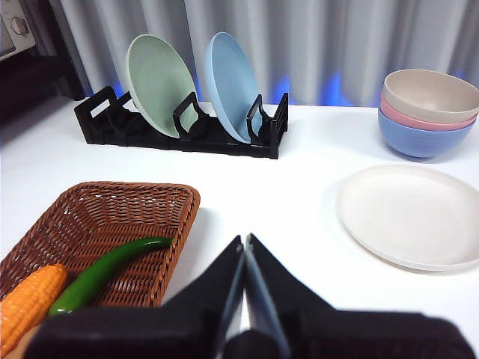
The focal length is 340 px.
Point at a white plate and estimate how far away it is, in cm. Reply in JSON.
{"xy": [412, 217], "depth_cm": 47.1}
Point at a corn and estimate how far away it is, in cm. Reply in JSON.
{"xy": [26, 303], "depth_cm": 33.0}
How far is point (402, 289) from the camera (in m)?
0.39
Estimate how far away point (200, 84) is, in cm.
80.7
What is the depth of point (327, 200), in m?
0.52
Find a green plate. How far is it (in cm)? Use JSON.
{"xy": [159, 75], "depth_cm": 66.2}
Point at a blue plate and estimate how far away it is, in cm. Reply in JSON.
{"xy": [232, 78], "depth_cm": 62.8}
